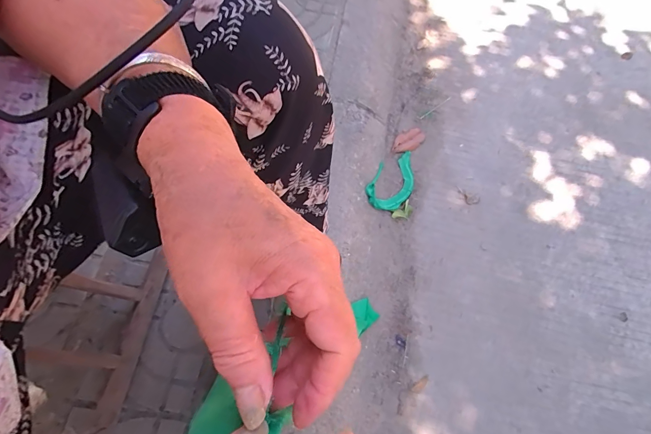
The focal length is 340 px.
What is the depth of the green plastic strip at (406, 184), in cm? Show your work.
Edges: (410, 152), (375, 209)
Actual size ≈ 17.0 cm
Apparent size = √((410 − 375)² + (209 − 152)²) = 67 px
Distance = focal length × actual size / apparent size = 340 × 17.0 / 67 = 86.3 cm
